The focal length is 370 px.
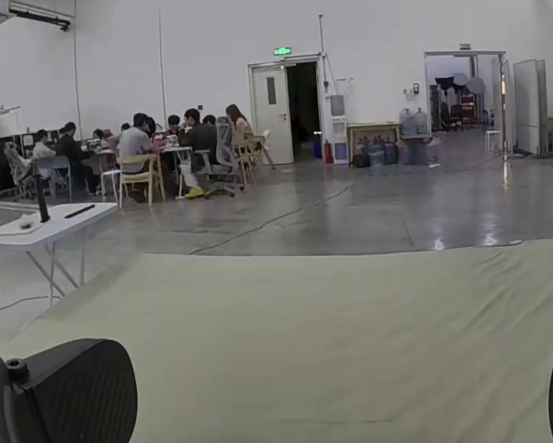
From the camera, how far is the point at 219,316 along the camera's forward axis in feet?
3.694

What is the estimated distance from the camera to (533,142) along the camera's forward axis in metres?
5.360

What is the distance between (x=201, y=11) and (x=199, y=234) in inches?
211.07

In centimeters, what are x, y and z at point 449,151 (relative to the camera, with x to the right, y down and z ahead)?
(342.7, -135.2, 666.8)

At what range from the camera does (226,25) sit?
6611 millimetres

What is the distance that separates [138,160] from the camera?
186.13 inches

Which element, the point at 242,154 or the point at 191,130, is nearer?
the point at 191,130

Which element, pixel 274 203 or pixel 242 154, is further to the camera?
pixel 242 154

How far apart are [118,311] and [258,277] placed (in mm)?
518

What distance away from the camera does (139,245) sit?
130.75 inches

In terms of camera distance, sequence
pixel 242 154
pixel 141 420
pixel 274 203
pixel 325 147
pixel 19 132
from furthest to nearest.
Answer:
pixel 19 132, pixel 325 147, pixel 242 154, pixel 274 203, pixel 141 420

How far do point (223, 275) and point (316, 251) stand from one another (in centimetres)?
152.9

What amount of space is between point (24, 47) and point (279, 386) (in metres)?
10.609

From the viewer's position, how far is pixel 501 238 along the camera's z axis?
8.356ft

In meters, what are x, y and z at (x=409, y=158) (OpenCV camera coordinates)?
(2.286, -1.054, 5.979)

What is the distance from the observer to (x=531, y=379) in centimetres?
62.8

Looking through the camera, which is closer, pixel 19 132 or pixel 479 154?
pixel 479 154

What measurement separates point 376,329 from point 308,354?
0.203 meters

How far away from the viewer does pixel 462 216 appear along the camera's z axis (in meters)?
3.209

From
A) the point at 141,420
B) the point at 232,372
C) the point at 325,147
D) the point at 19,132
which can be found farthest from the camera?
the point at 19,132

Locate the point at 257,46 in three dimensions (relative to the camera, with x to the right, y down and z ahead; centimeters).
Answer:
(-45.8, -336.3, 664.0)

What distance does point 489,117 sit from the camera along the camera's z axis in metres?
6.707

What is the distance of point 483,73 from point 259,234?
626.9 centimetres
